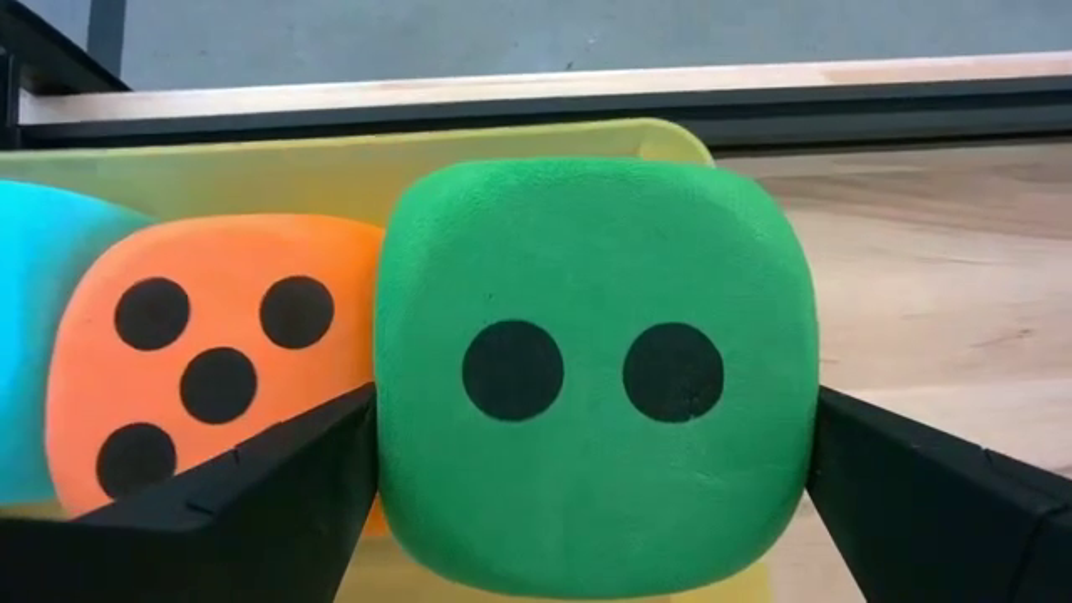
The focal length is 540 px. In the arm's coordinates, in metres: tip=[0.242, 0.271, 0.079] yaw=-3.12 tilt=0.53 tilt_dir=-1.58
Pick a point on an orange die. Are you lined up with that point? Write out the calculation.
Orange die: at (211, 377)
Where the gripper would land: (591, 400)
Error right in the picture ≈ -0.080 m
Error up in the picture ≈ 0.005 m
Picture right, in the arm's axes = (cos(yaw), sin(yaw)) = (cos(-3.12), sin(-3.12)) = (-1.000, -0.022)
Picture up, in the arm's axes = (-sin(yaw), cos(yaw)) = (0.022, -1.000)
Move = error right × picture right + error up × picture up = -0.080 × (-1.000, -0.022) + 0.005 × (0.022, -1.000) = (0.080, -0.003) m
Target = tip + move = (0.242, 0.271) + (0.080, -0.003) = (0.322, 0.268) m
Distance to move = √(0.080² + (-0.003)²) = 0.080 m
Lined up (within 0.02 m)? 0.080 ≥ 0.02, so no
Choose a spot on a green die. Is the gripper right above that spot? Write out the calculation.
Green die: at (597, 377)
Where the gripper would land: (591, 400)
Error right in the picture ≈ -0.001 m
Error up in the picture ≈ 0.004 m
Picture right, in the arm's axes = (cos(yaw), sin(yaw)) = (cos(-3.12), sin(-3.12)) = (-1.000, -0.022)
Picture up, in the arm's axes = (-sin(yaw), cos(yaw)) = (0.022, -1.000)
Move = error right × picture right + error up × picture up = -0.001 × (-1.000, -0.022) + 0.004 × (0.022, -1.000) = (0.001, -0.004) m
Target = tip + move = (0.242, 0.271) + (0.001, -0.004) = (0.243, 0.267) m
Distance to move = √(0.001² + (-0.004)²) = 0.004 m
Lined up (within 0.02 m)? 0.004 < 0.02, so yes
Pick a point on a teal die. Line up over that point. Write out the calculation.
Teal die: at (41, 319)
Where the gripper would land: (591, 400)
Error right in the picture ≈ -0.123 m
Error up in the picture ≈ 0.018 m
Picture right, in the arm's axes = (cos(yaw), sin(yaw)) = (cos(-3.12), sin(-3.12)) = (-1.000, -0.022)
Picture up, in the arm's axes = (-sin(yaw), cos(yaw)) = (0.022, -1.000)
Move = error right × picture right + error up × picture up = -0.123 × (-1.000, -0.022) + 0.018 × (0.022, -1.000) = (0.123, -0.015) m
Target = tip + move = (0.242, 0.271) + (0.123, -0.015) = (0.365, 0.256) m
Distance to move = √(0.123² + (-0.015)²) = 0.124 m
Lined up to begin with (within 0.02 m)? 0.124 ≥ 0.02, so no
